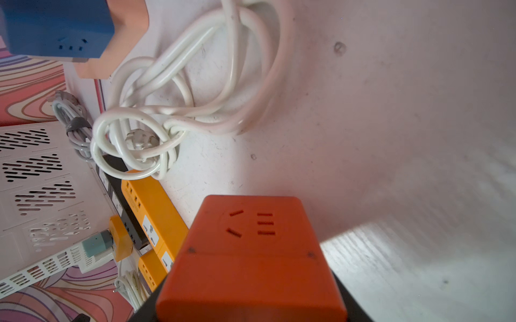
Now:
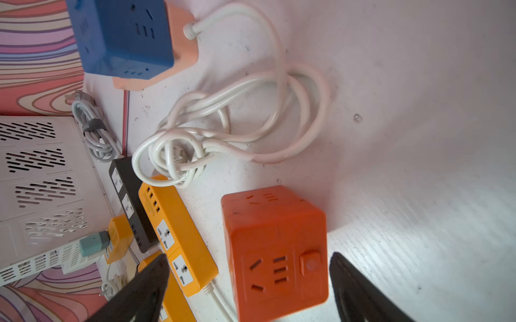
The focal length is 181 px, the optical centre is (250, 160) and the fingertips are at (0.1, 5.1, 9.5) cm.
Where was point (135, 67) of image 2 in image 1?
[67, 38]
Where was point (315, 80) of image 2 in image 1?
[274, 3]
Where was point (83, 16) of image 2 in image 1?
out of view
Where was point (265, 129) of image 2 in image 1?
[227, 92]
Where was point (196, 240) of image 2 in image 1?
[184, 232]
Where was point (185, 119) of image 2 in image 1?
[137, 96]
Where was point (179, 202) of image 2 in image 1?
[162, 195]
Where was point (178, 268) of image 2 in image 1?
[167, 264]
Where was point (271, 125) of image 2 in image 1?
[232, 84]
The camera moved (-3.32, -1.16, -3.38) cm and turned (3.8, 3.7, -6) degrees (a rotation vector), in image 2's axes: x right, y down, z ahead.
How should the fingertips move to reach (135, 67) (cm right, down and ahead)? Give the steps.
Same point in image 1: (67, 38)
Lens distortion: small
With the camera's turn undone = (67, 38) rotated by (-3.8, -3.7, 6) degrees = (65, 28)
Parallax in x = 65 − 135 = -70 px
Pixels from centre = 65 − 250 = -185 px
Depth = (focal length × move right − pixels from centre × move ahead) / parallax = (181 × (-3.32) − (-185) × (-3.38)) / (-70) = (-600.92 − 625.3) / (-70) = -1226.22 / (-70) = 17.5 cm
Right of the camera ≈ -11.0 cm
Down from the camera ≈ -8.5 cm
From the fingertips = (right, down, depth) − fingertips = (-11.0, -8.5, 17.5) − (0.1, 5.1, 9.5) = (-11.1, -13.6, 8.0) cm
Between the fingers? no
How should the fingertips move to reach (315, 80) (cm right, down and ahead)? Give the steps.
Same point in image 1: (274, 3)
Lens distortion: small
With the camera's turn undone = (274, 3) rotated by (-3.8, -3.7, 6) degrees = (276, 27)
Parallax in y = 27 − 80 = -53 px
Pixels from centre = 27 − 160 = -133 px
Depth = (focal length × move down − pixels from centre × move ahead) / parallax = (181 × (-1.16) − (-133) × (-3.38)) / (-53) = (-209.96 − 449.54) / (-53) = -659.5 / (-53) = 12.4 cm
Right of the camera ≈ 4.5 cm
Down from the camera ≈ -5.2 cm
From the fingertips = (right, down, depth) − fingertips = (4.5, -5.2, 12.4) − (0.1, 5.1, 9.5) = (4.4, -10.3, 2.9) cm
Between the fingers? no
